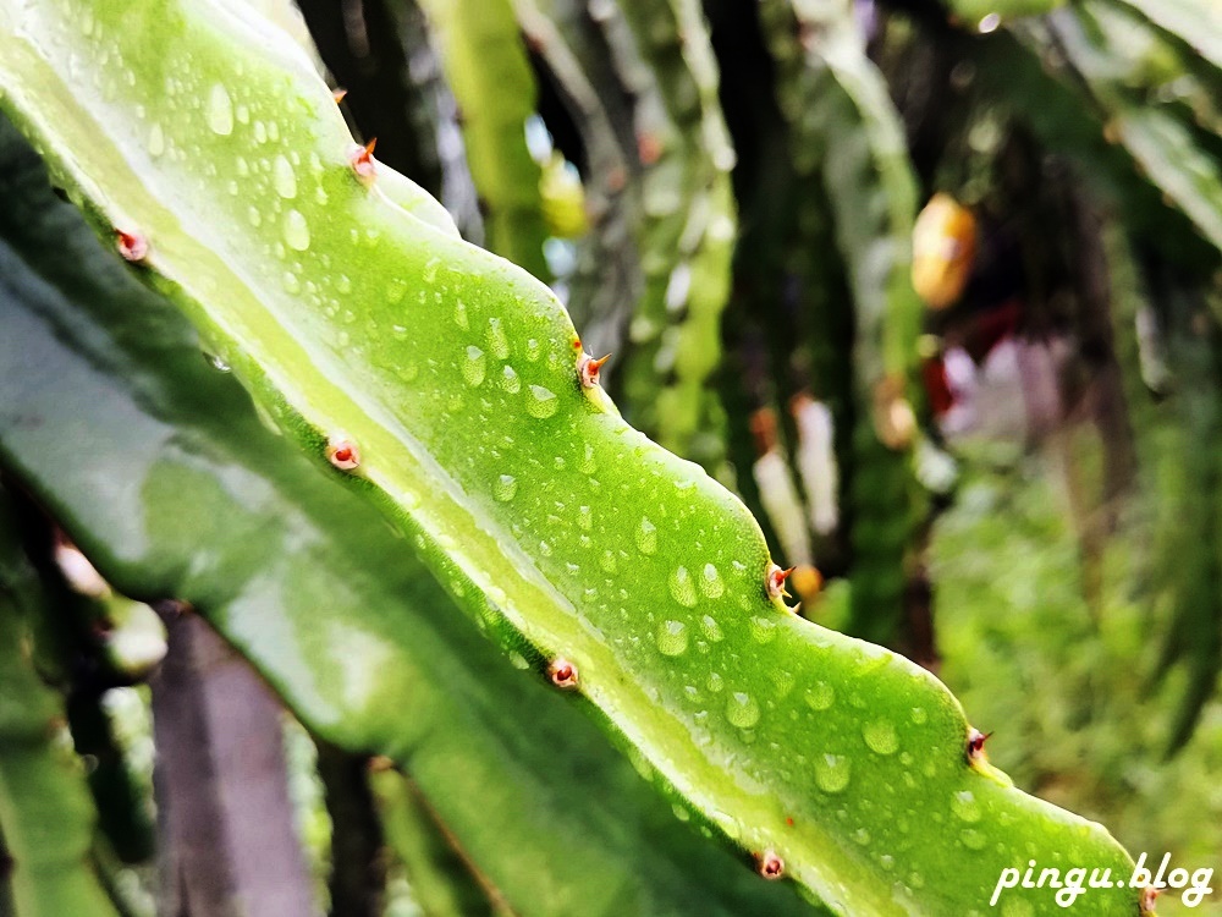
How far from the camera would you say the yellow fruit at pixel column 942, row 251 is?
0.529 m

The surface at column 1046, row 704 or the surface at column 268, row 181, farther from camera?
the surface at column 1046, row 704

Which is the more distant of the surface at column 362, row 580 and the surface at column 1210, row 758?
the surface at column 1210, row 758

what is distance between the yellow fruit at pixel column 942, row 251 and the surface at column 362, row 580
0.365 m

